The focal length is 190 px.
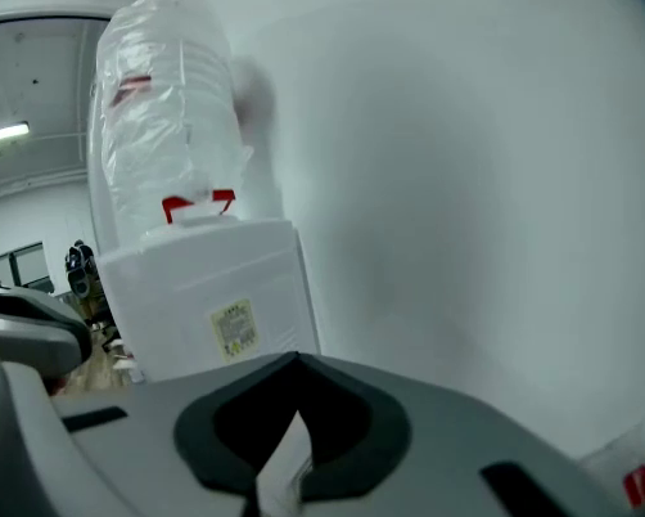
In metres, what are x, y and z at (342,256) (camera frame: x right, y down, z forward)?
(0.030, -0.003, 0.287)

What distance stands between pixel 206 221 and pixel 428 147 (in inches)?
11.23

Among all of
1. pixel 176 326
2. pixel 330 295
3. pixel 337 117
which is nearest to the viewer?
pixel 176 326

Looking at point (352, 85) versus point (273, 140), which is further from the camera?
point (273, 140)

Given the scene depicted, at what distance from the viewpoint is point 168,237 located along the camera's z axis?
173mm

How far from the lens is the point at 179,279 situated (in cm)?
17.3

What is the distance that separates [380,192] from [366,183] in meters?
0.022

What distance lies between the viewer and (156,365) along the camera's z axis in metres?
0.149

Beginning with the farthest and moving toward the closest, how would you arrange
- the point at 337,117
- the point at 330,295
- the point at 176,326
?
the point at 330,295
the point at 337,117
the point at 176,326

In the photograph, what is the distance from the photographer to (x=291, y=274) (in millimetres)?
320

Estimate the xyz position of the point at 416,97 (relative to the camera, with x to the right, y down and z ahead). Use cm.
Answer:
(10.9, -18.2, 17.2)

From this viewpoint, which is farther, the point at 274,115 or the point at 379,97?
the point at 274,115

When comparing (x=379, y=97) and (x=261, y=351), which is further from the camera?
(x=261, y=351)

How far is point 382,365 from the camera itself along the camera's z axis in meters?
0.301

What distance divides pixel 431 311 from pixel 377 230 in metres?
0.128

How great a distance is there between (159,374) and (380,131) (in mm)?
377

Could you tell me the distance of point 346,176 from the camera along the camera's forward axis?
0.249 m

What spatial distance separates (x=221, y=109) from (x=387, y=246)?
12.31 inches

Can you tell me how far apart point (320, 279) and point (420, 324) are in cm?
16.8

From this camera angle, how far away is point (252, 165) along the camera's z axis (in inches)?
13.25

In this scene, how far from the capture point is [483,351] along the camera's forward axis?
203 mm

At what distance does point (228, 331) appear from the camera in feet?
0.728

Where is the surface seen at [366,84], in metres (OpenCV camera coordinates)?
(0.058, -0.218, 0.195)
